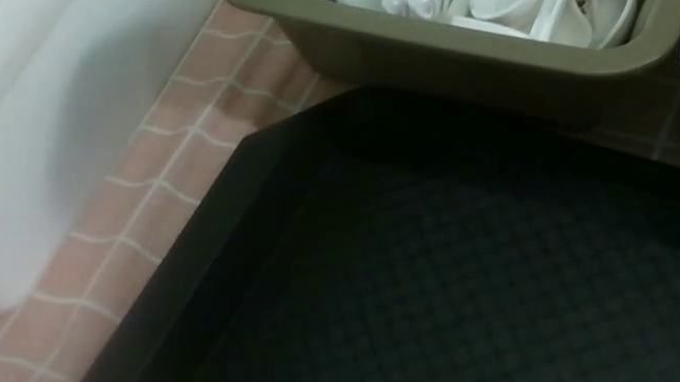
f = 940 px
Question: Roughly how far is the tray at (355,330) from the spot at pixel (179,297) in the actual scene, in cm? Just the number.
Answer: 8.8

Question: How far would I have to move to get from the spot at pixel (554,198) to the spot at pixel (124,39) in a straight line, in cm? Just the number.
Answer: 24.0

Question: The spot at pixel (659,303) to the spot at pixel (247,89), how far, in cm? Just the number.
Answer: 25.5

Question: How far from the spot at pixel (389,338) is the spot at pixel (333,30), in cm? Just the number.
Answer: 14.9

